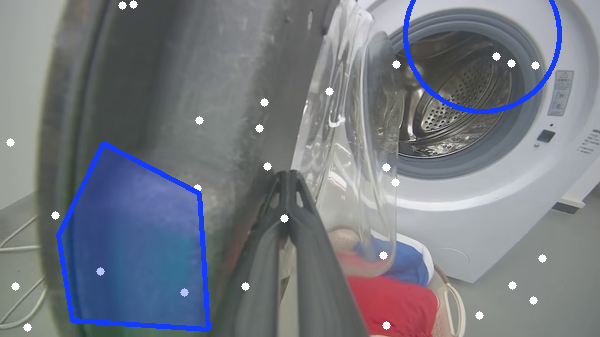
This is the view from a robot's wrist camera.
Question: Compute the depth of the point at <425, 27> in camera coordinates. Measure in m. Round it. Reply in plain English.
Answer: The scene depth at the point at <425, 27> is 0.40 metres.

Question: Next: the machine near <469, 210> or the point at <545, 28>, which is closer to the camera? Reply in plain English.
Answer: Out of the machine near <469, 210> and the point at <545, 28>, closest to the camera is the point at <545, 28>.

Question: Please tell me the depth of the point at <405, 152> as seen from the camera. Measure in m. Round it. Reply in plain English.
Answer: The point at <405, 152> has a depth from the camera of 0.55 metres.

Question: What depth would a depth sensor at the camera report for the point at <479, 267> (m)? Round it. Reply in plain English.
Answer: Relative to the camera, the point at <479, 267> sits at a depth of 0.60 metres.

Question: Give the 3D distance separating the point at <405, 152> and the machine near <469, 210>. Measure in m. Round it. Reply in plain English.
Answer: The point at <405, 152> and the machine near <469, 210> sit about 0.20 metres from each other.

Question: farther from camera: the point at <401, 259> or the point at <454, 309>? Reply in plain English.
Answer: Between the point at <454, 309> and the point at <401, 259>, the one that lies farther from the camera is the point at <401, 259>.

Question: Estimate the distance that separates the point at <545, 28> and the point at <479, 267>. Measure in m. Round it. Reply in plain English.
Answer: Measured in 3D, the distance from the point at <545, 28> to the point at <479, 267> is 0.57 metres.

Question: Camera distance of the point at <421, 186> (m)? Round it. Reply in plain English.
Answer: Seen from the camera, the point at <421, 186> lies at a depth of 0.55 metres.

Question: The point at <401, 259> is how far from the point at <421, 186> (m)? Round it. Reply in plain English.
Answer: The point at <421, 186> and the point at <401, 259> are 0.18 metres apart.

